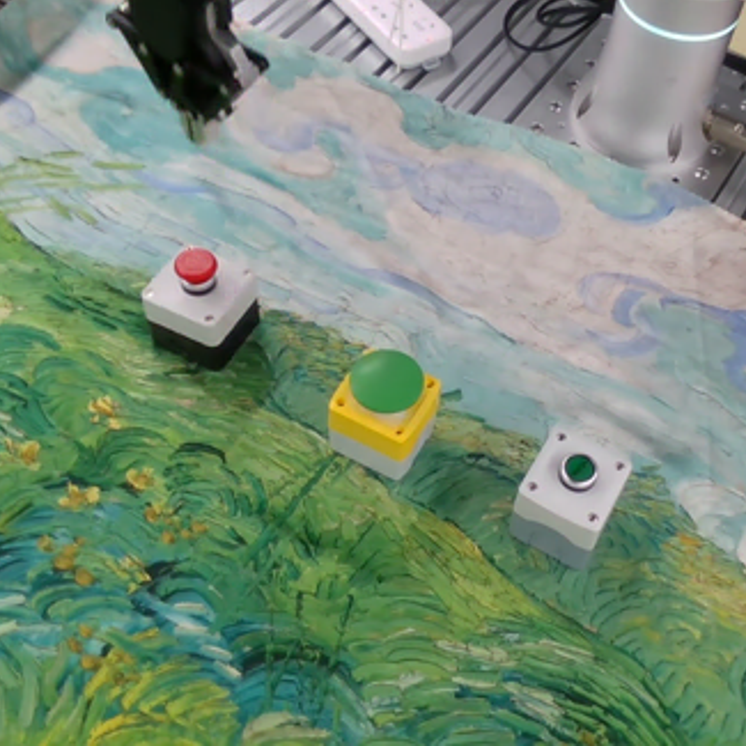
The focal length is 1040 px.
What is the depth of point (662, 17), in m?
1.008
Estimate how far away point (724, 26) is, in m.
1.024
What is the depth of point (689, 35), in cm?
101.6
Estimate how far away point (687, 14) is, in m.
0.998
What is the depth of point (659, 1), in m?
0.997
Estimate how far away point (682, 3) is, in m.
0.989
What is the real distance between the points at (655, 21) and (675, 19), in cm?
2.2
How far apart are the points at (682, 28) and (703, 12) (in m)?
0.025
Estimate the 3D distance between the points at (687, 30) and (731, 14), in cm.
4.6
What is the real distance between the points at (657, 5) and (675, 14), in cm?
2.0
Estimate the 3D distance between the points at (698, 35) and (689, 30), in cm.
1.1
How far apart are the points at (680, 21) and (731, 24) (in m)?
0.058
